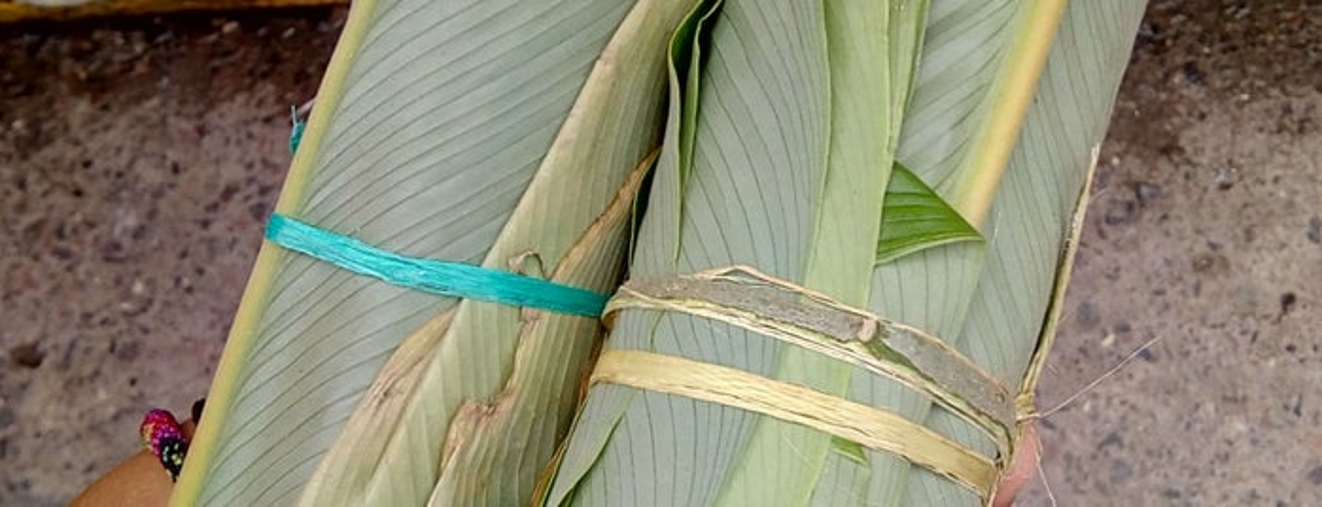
### Which is further off, the turquoise plastic twine or the beaded bracelet?
The beaded bracelet

